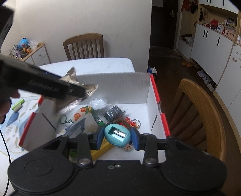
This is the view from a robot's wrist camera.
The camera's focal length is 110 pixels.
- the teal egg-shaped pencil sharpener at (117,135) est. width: 1.3 inches
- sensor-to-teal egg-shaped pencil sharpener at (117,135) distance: 5.1 inches
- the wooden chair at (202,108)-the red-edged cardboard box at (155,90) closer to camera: the red-edged cardboard box
